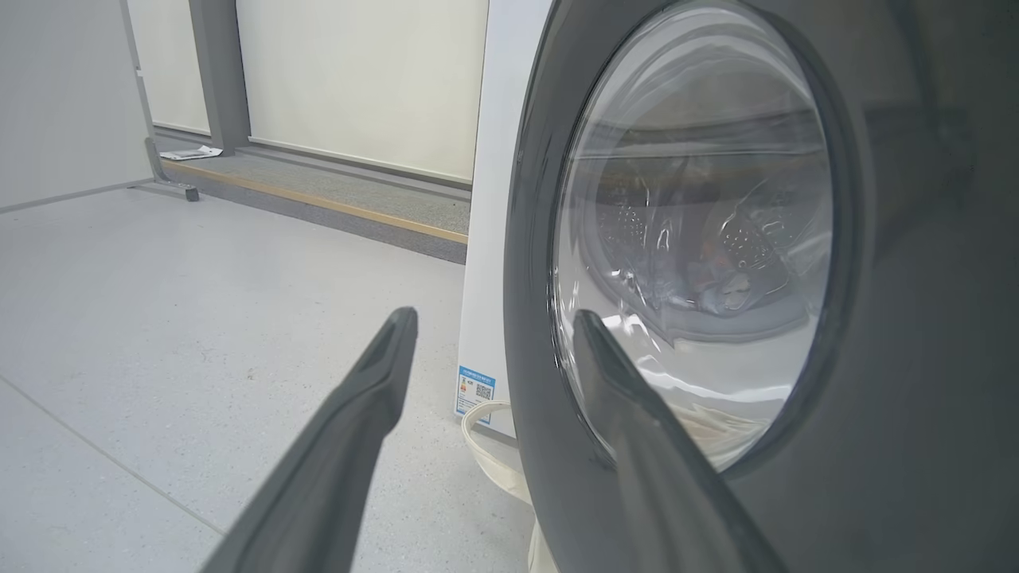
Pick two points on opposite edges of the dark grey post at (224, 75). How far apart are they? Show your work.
Real size ~ 17.1 cm
Edge pixels: (201, 78), (242, 73)
Apparent size = sqrt((242 - 201)**2 + (78 - 73)**2) = 41 px
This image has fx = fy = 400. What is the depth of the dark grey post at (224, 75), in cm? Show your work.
Distance from the camera = focal length * real size / apparent size = 400 * 17.1 / 41 = 166.8 cm
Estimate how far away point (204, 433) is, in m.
0.675
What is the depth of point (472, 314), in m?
0.614
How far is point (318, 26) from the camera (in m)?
1.523
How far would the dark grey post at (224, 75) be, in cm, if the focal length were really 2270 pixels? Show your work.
Distance from the camera = focal length * real size / apparent size = 2270 * 17.1 / 41 = 946.8 cm
